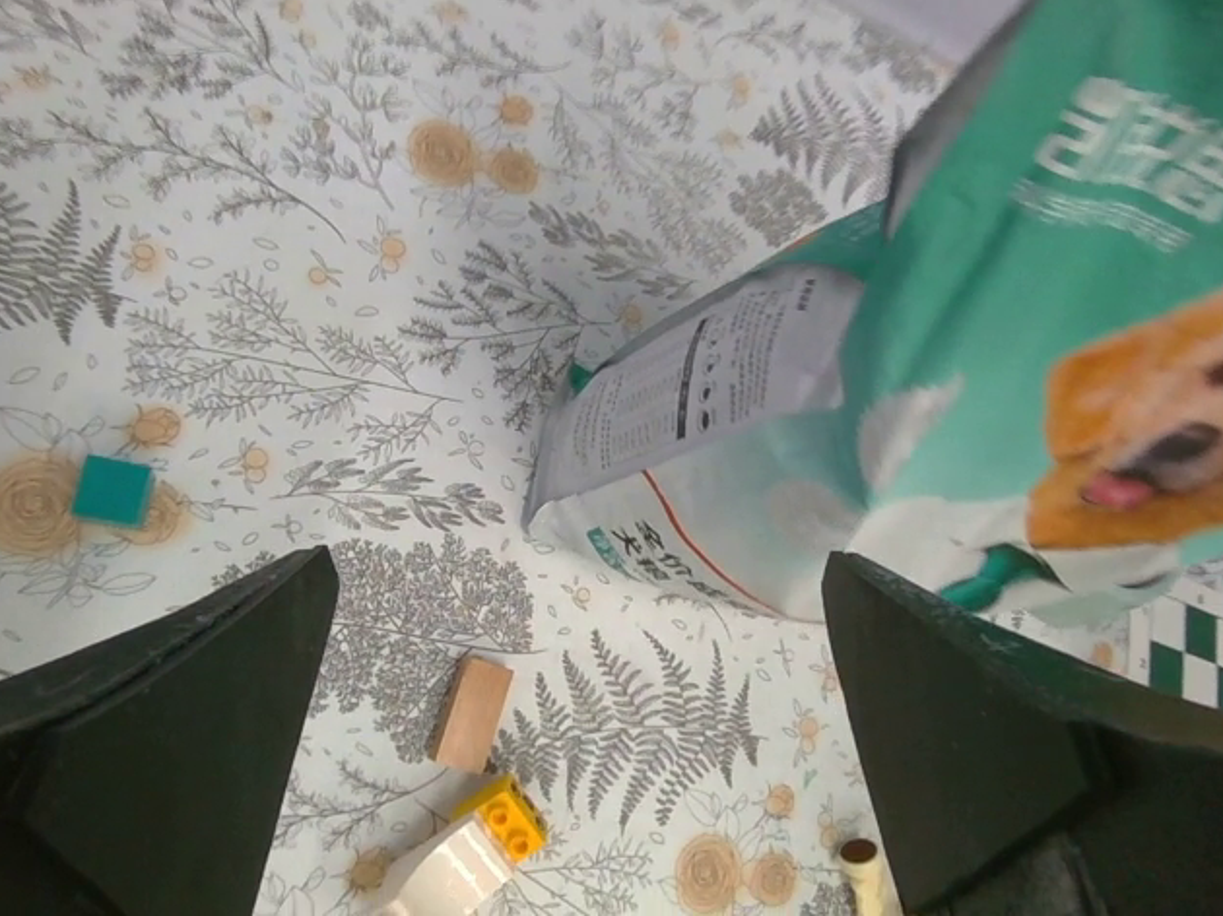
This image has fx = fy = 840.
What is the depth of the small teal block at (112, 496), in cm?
35.2
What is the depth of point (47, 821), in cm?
7.0
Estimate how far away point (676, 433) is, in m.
0.32
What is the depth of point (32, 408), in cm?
35.6
